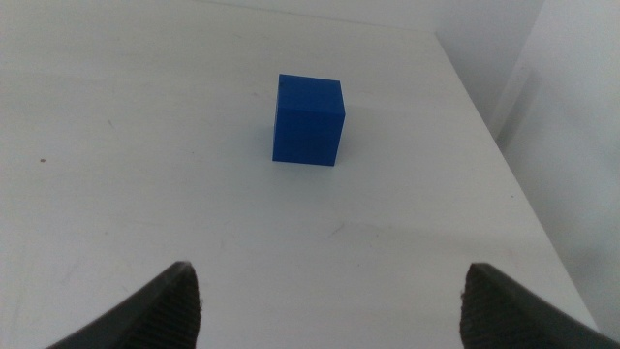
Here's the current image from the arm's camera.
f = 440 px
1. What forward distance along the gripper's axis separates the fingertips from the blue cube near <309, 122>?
223 millimeters
